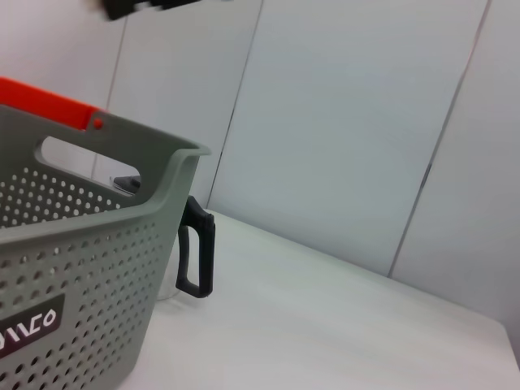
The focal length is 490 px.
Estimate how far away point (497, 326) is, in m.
0.791
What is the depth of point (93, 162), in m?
0.647
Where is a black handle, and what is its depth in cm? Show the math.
Position in the image: (196, 218)
Opposite edges: (194, 296), (197, 203)
Span in pixels = √((197 - 194)² + (296 - 203)²) = 93 px
Real span ≈ 10.0 cm
Depth = focal length · real span / span in pixels = 490 · 10.0 / 93 = 52.7 cm
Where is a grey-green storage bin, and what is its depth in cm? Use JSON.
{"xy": [85, 247], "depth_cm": 26.4}
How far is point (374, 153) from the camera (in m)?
0.871
